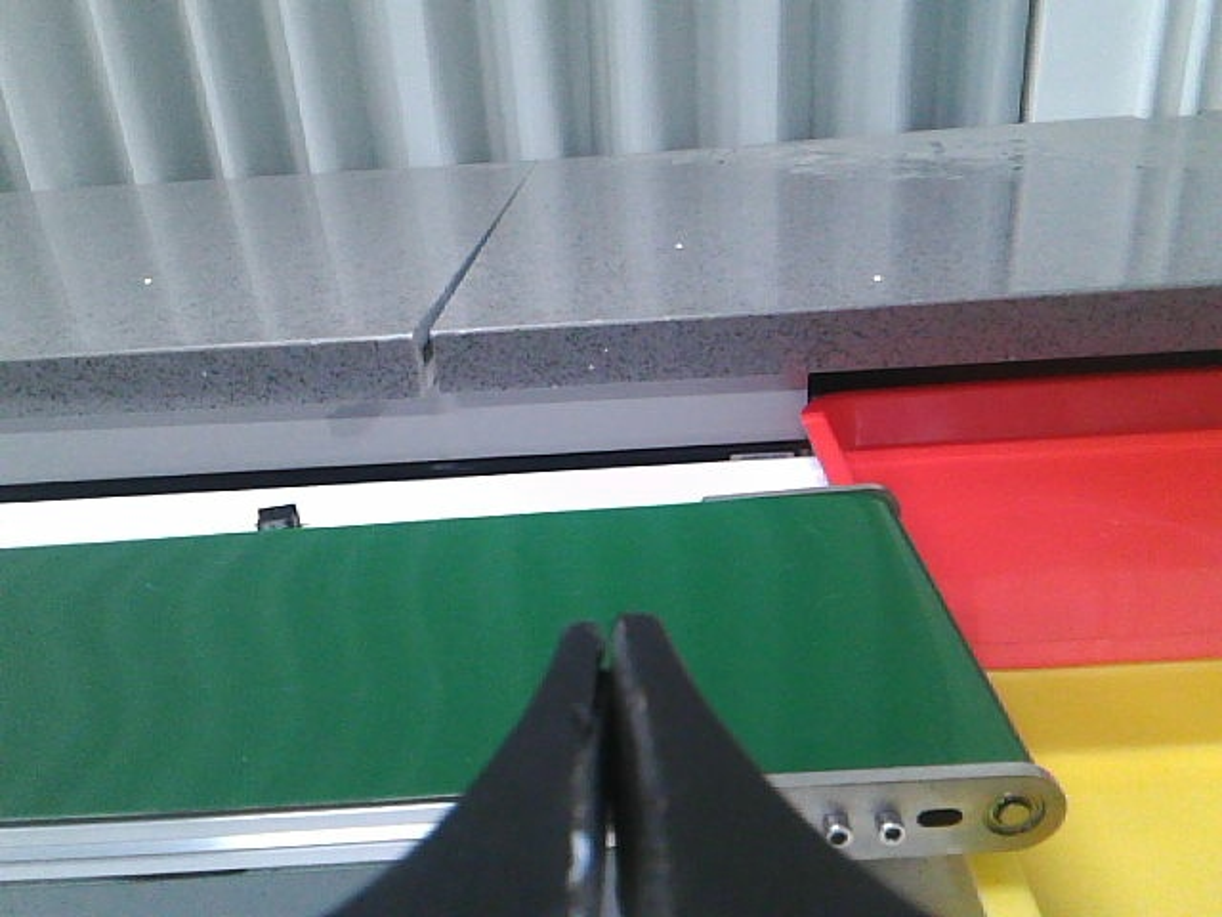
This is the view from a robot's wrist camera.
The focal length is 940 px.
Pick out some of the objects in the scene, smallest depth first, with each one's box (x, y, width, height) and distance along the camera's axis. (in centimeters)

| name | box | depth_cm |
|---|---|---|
| yellow drawer | [972, 661, 250, 256] | 33.5 |
| red drawer | [804, 369, 418, 300] | 47.5 |

